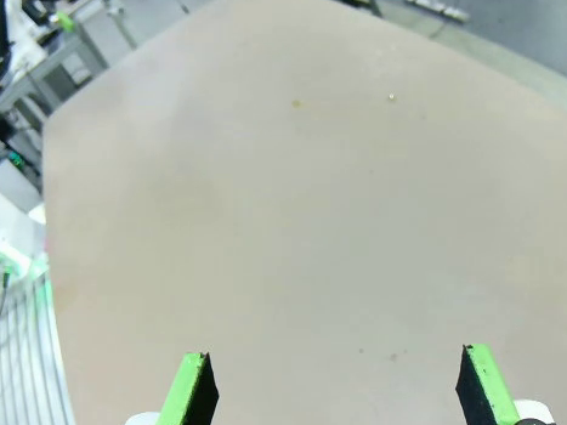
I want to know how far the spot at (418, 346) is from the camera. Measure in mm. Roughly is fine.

From the look of it, the spot at (418, 346) is 311 millimeters from the camera.

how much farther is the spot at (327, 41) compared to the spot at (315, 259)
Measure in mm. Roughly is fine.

Seen from the camera, the spot at (327, 41) lies further off than the spot at (315, 259) by about 239 millimeters.

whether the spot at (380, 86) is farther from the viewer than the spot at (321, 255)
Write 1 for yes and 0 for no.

1

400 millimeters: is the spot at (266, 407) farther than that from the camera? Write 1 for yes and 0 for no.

0

